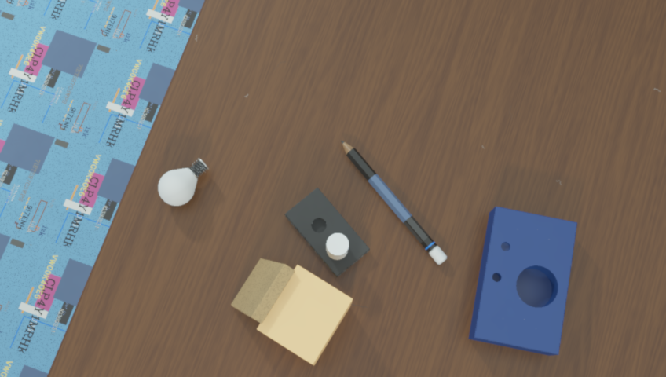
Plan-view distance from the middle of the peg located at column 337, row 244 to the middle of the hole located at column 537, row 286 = 14.8 cm
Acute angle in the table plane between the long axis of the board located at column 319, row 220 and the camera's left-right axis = 50 degrees
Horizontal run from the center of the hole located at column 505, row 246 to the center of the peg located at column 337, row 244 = 12.4 cm
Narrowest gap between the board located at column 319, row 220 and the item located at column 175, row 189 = 6.7 cm
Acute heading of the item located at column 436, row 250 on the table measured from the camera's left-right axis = 51 degrees
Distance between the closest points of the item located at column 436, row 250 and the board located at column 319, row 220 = 3.3 cm
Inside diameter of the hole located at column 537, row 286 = 3.1 cm
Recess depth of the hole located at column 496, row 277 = 0.7 cm
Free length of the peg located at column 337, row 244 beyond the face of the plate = 2.4 cm
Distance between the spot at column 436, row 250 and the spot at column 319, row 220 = 9.2 cm
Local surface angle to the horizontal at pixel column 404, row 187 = 0 degrees
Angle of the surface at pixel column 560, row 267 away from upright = 90 degrees
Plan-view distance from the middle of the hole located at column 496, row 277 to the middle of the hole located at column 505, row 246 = 2.4 cm
